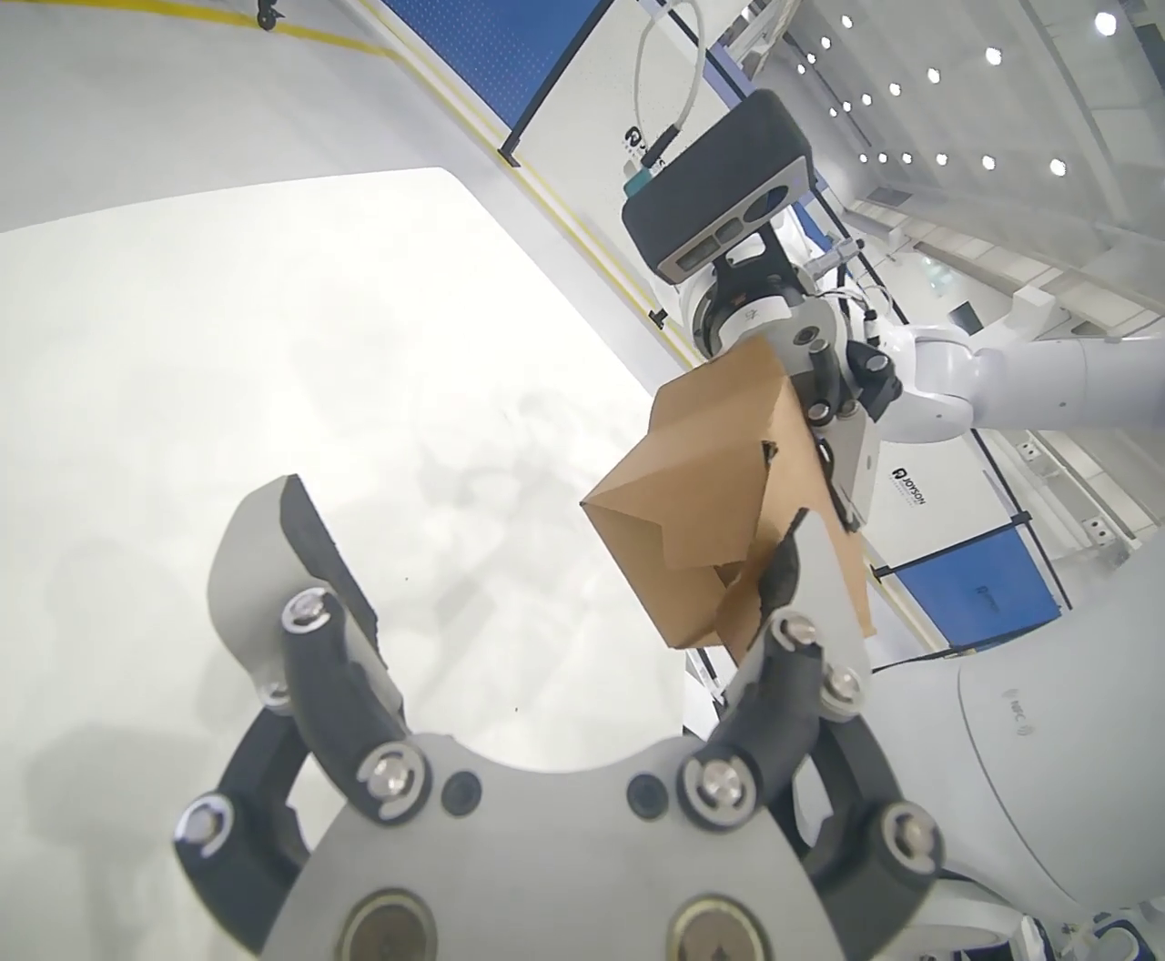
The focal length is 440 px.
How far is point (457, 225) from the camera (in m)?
0.560
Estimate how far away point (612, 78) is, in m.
2.337
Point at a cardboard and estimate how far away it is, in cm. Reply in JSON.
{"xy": [702, 501], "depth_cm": 14.7}
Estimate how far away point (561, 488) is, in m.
0.448
